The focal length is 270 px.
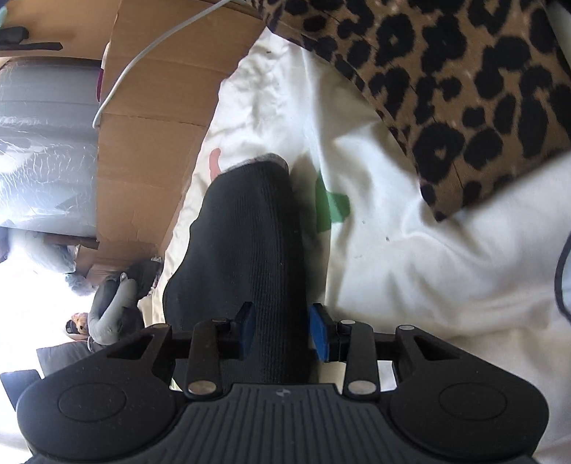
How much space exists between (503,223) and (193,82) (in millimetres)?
439

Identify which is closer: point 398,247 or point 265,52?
point 398,247

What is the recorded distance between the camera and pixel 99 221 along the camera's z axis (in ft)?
2.118

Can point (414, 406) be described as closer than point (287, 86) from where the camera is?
Yes

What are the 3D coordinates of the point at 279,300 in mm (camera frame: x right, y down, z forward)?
(-3, 37, 146)

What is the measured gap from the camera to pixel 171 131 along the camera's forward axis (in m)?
0.454

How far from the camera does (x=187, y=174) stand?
0.569 metres

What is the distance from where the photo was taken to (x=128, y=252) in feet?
2.679

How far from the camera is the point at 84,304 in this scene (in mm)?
850

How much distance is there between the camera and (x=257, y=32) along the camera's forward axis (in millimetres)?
320

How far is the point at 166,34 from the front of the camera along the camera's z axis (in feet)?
0.890

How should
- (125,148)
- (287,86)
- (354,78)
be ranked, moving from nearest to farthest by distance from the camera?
(354,78) < (287,86) < (125,148)

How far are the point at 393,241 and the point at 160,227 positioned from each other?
73.8 centimetres

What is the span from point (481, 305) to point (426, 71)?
10.6cm

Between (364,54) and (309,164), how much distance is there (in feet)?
0.278

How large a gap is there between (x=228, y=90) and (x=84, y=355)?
96.4cm

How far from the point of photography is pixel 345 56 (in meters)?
0.126

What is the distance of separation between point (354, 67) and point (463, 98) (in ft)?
0.207

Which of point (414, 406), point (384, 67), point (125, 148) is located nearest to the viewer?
point (414, 406)

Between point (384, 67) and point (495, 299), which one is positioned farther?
point (384, 67)

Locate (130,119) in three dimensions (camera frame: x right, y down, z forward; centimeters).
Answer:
(-27.1, -20.1, 39.9)

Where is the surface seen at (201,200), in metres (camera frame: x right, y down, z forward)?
(-0.130, -0.050, 0.413)

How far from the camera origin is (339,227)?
16.0 centimetres
